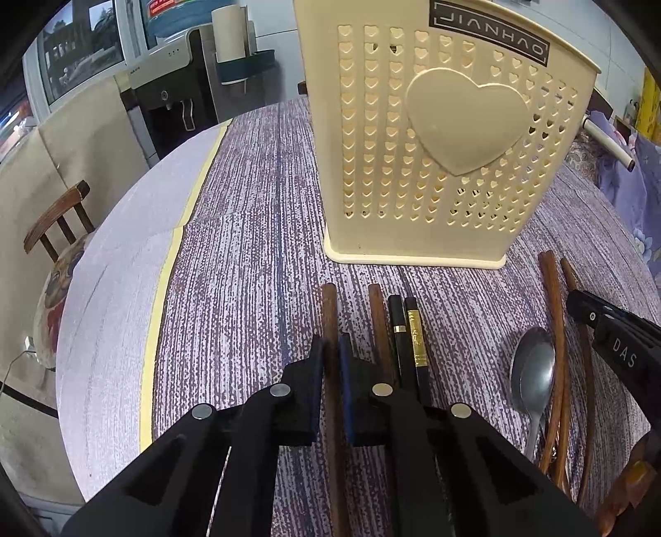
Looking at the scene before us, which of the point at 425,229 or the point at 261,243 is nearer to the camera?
the point at 425,229

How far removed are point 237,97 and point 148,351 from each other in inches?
27.66

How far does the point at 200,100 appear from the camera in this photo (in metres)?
0.47

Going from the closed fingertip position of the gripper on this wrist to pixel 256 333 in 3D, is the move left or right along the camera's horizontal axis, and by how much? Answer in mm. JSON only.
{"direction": "left", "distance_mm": 41}

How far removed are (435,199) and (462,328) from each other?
0.240 ft

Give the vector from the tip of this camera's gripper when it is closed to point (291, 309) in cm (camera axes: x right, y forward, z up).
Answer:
(-2.2, 1.1, 1.6)

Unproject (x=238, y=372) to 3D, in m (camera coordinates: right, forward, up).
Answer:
(-0.049, 0.121, -0.050)

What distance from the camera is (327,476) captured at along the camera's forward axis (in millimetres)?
89

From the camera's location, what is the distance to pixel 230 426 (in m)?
0.06

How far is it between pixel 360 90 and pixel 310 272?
0.11 meters

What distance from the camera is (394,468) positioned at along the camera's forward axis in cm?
4.7

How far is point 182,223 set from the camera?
0.641ft

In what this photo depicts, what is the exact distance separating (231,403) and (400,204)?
0.439 feet

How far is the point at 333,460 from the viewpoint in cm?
9.4

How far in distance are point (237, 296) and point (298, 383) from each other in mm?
82

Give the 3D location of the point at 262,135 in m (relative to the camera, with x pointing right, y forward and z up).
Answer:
(-0.093, 0.293, 0.191)

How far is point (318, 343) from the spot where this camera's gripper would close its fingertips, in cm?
2.2

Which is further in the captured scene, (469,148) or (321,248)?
(321,248)

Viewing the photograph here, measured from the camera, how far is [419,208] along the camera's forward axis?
4.79 inches

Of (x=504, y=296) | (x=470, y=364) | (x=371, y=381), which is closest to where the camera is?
(x=371, y=381)

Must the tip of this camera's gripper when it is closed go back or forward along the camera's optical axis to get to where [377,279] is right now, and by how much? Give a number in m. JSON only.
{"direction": "forward", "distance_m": 0.021}

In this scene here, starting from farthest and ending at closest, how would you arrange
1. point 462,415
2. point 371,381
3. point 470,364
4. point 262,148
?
point 262,148
point 470,364
point 371,381
point 462,415

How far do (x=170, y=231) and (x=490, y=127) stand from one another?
239mm

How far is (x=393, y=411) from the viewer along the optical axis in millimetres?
67

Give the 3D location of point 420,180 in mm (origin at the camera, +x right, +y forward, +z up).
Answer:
(42, 107, 45)

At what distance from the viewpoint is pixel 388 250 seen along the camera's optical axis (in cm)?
15.2

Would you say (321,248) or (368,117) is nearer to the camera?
(368,117)
